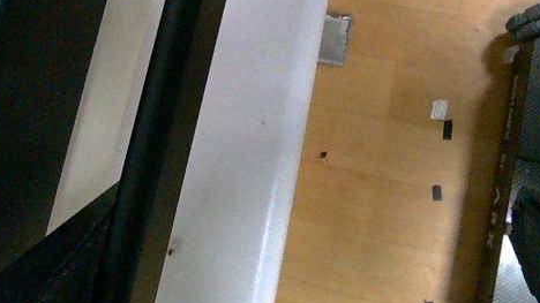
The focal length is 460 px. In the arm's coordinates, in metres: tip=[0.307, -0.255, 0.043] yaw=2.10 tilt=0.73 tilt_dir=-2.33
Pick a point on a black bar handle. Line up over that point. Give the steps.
Black bar handle: pixel (169, 149)
Going straight down, the gripper lands at: (378, 169)
Gap right in the image: about -0.022 m
Gap up in the image: about 0.006 m
Image right, in the arm's axes = (cos(yaw), sin(yaw)) = (cos(2.10), sin(2.10)) = (-0.505, 0.863)
Image up, in the arm's axes = (-sin(yaw), cos(yaw)) = (-0.863, -0.505)
Move = gap right * image right + gap up * image up = -0.022 * (-0.505, 0.863) + 0.006 * (-0.863, -0.505) = (0.006, -0.022) m
Goal = tip + move = (0.307, -0.255) + (0.006, -0.022) = (0.313, -0.277) m
Distance to move = sqrt(0.006^2 + (-0.022)^2) = 0.023 m
Lined up already (within 0.02 m)? 0.023 >= 0.02, so no
